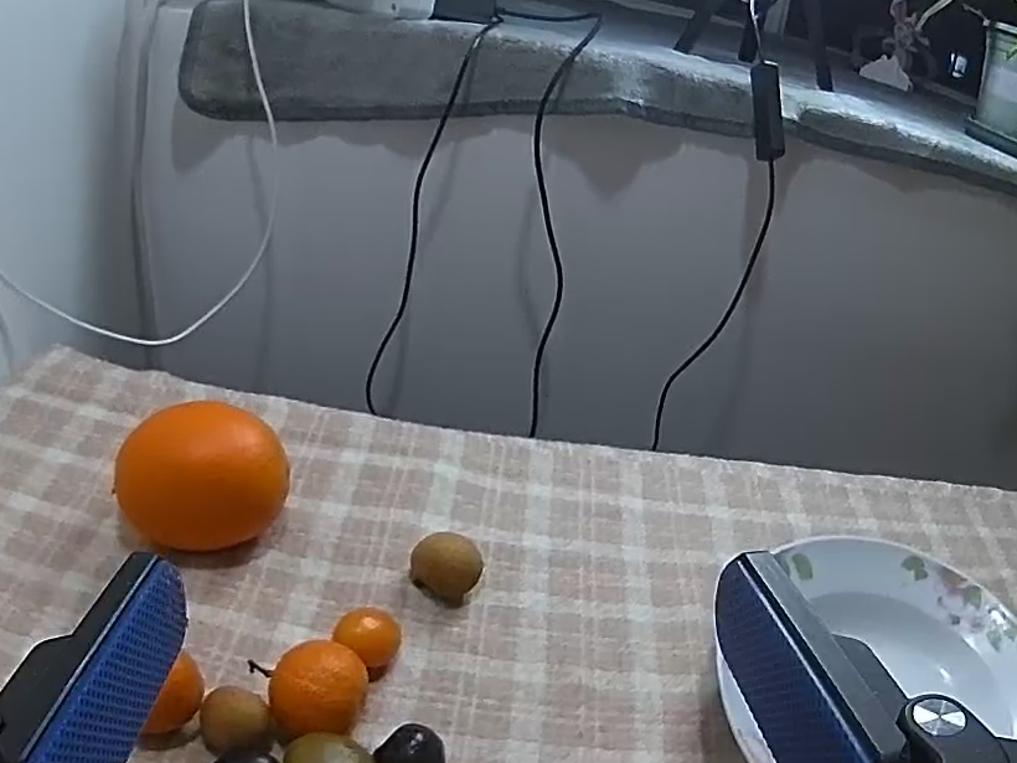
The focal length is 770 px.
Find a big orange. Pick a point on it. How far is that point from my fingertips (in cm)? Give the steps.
Where the fingertips would meet: at (449, 553), depth ~ 13.1 cm
Big orange: at (200, 478), depth ~ 29.6 cm
Forward = object depth - fingertip depth = 29.6 - 13.1 = 16.5 cm
Right of the fingertips ~ -10.2 cm
Down from the fingertips ~ 1.6 cm
Total distance = sqrt(forward**2 + right**2 + down**2) = sqrt(16.5**2 + (-10.2)**2 + 1.6**2) = 19.5 cm
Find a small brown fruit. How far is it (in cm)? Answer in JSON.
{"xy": [448, 567], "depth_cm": 30.8}
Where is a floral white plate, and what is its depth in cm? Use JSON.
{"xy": [944, 634], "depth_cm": 29.1}
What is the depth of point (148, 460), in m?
0.295
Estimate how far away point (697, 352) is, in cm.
59.2
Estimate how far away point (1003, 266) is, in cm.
52.6
